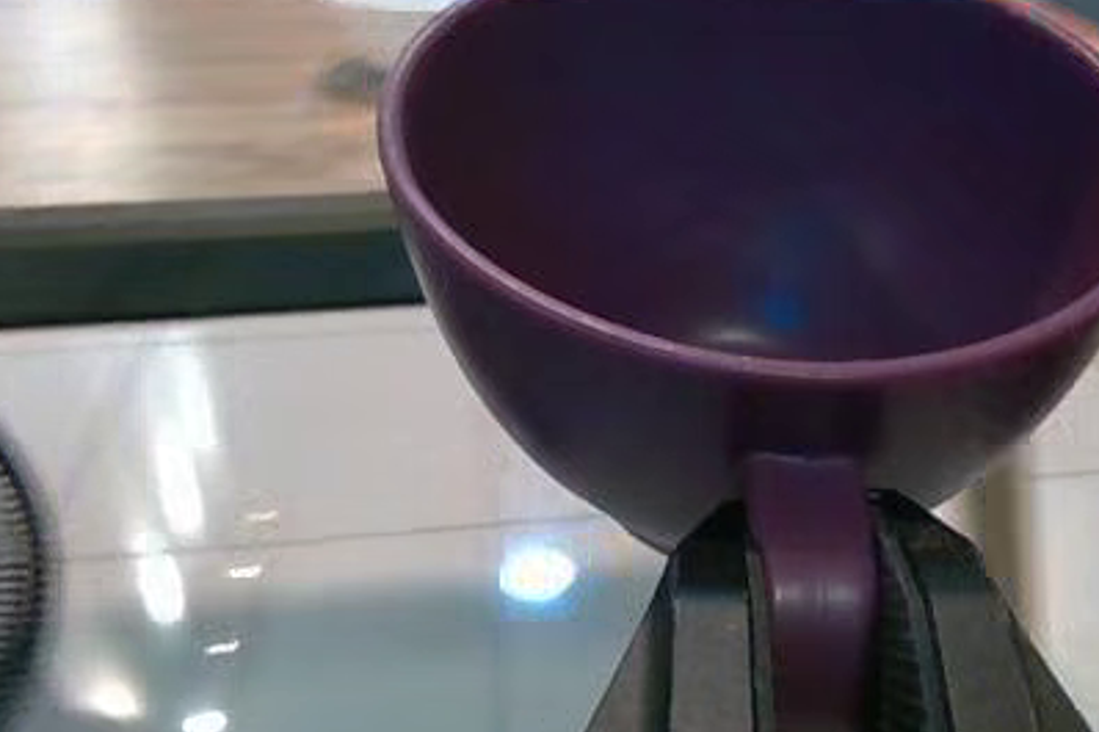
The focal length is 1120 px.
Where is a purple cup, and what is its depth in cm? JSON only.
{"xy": [777, 227], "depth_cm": 17.6}
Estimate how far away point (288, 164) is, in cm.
54.6
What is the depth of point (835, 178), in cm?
16.8
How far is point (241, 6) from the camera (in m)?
0.84
